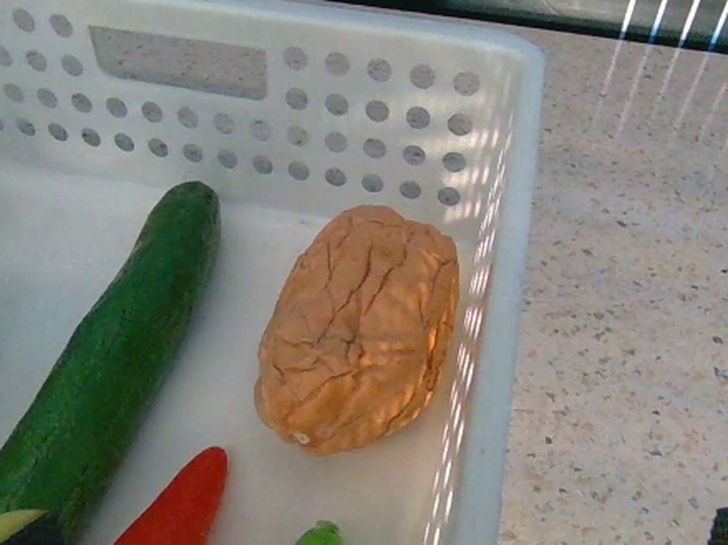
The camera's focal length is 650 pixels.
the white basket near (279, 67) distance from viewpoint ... 232 mm.
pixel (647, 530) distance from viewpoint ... 179 mm.
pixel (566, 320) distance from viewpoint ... 235 mm.
